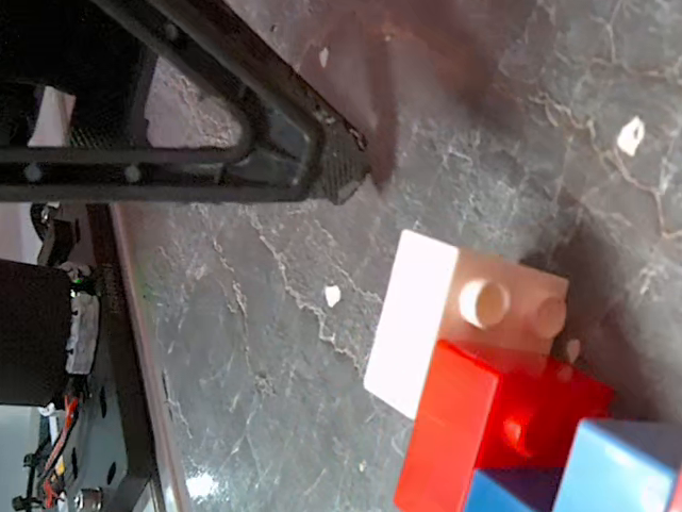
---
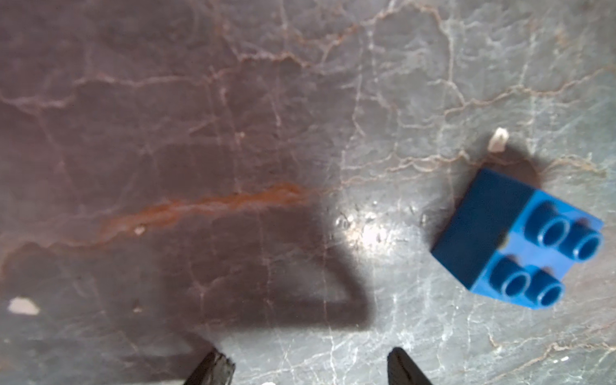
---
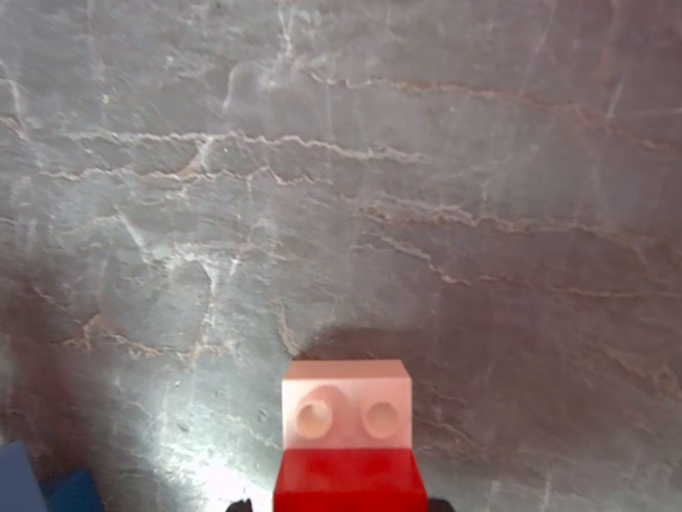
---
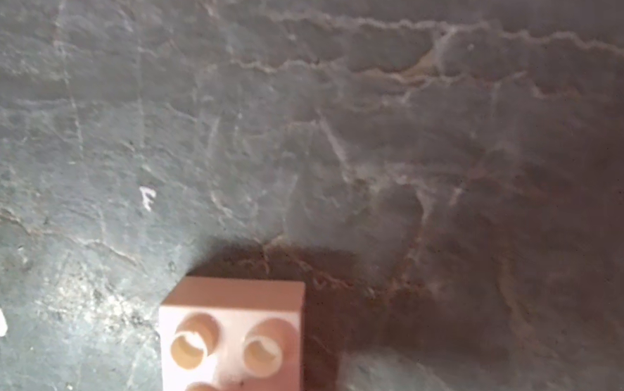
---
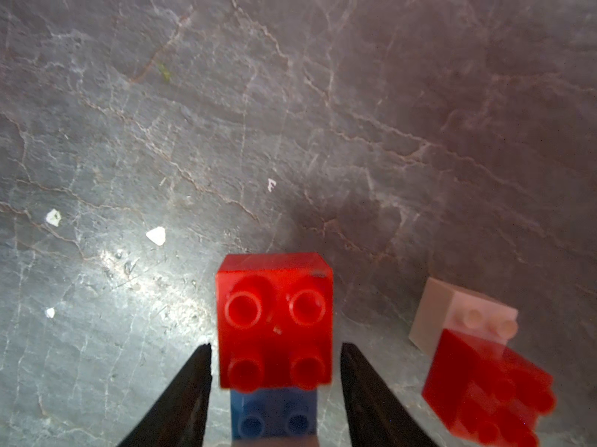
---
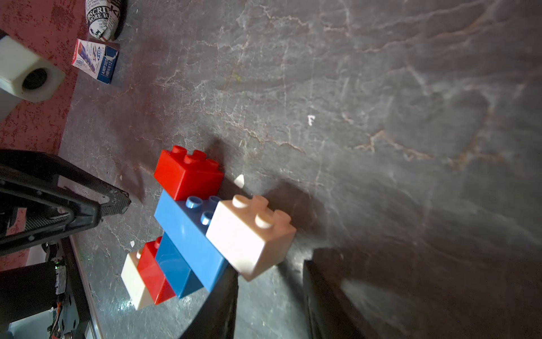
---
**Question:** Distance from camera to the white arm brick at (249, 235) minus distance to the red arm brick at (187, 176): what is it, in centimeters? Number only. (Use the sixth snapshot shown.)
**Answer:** -3.2

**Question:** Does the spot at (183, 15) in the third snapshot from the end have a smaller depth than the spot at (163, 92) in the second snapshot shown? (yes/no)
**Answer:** no

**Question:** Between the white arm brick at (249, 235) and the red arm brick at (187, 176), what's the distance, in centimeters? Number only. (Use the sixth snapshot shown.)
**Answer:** 5.5

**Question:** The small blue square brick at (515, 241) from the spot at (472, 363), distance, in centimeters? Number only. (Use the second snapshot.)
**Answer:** 8.3

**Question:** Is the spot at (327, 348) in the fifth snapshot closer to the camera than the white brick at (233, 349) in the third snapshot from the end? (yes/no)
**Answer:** yes

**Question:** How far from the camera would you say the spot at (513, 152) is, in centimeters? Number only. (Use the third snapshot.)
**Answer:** 12.5

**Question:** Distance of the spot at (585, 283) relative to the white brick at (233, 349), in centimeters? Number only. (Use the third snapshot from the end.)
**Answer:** 8.2

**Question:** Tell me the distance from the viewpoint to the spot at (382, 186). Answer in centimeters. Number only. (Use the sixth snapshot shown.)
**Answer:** 8.4

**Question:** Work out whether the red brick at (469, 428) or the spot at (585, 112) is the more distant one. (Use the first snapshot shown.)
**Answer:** spot at (585, 112)

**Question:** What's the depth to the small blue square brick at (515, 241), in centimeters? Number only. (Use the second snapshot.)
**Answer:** 7.5

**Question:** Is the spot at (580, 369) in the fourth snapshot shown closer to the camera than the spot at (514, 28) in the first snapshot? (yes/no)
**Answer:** yes

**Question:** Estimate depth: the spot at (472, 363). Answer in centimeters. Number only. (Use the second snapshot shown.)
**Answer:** 12.6

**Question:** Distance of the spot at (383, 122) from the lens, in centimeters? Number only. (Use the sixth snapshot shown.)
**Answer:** 8.6

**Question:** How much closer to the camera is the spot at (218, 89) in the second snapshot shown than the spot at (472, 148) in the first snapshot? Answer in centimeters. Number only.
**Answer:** 12.4

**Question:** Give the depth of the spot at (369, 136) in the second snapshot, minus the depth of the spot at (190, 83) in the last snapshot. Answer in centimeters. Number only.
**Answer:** -9.5

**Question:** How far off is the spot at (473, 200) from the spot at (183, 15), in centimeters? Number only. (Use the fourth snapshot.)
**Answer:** 7.7

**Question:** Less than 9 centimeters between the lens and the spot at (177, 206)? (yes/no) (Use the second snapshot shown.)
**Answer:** yes

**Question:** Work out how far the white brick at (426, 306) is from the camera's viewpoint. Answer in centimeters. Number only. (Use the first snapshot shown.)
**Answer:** 14.0

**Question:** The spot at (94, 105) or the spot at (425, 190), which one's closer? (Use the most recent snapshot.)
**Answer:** spot at (425, 190)

